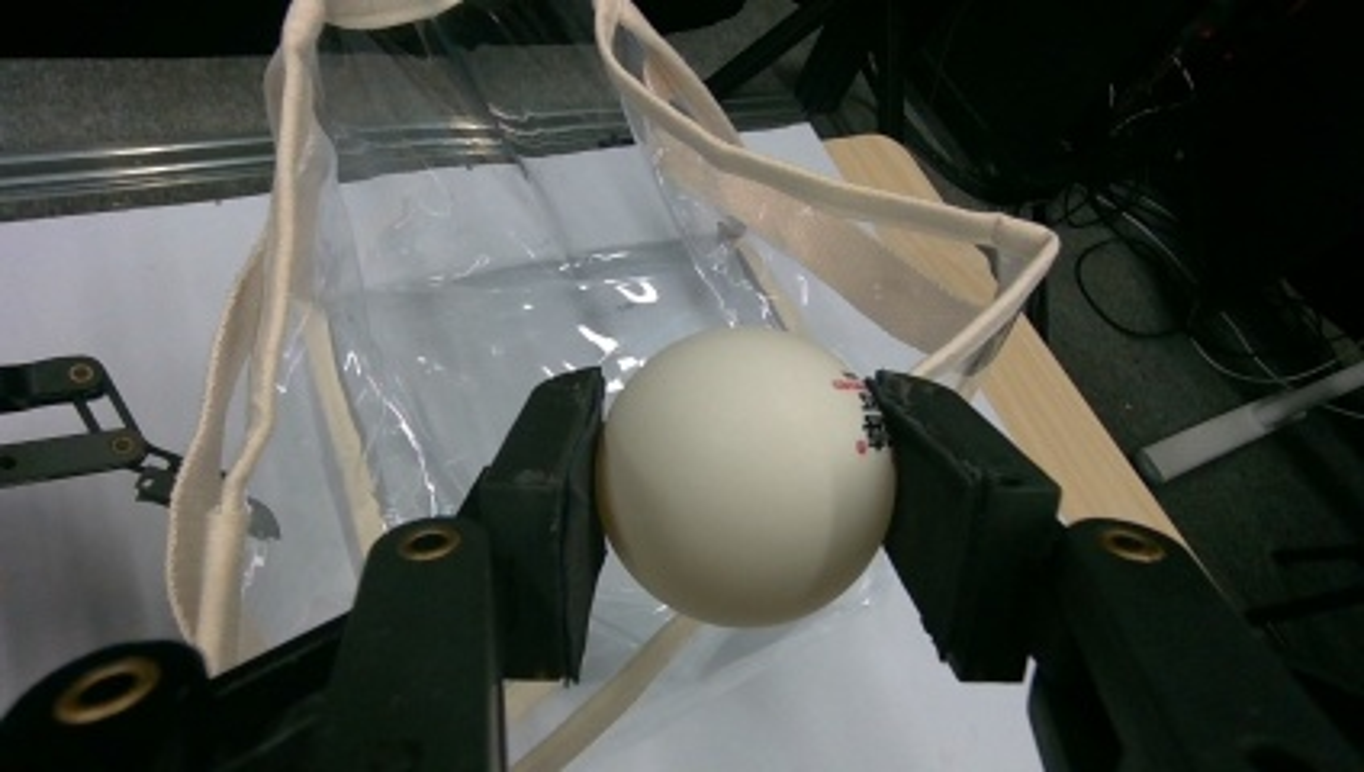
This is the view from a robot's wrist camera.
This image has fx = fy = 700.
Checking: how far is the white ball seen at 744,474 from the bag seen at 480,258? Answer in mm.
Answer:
322
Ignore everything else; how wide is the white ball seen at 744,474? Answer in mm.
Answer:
36
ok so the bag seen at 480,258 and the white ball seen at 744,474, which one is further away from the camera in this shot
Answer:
bag
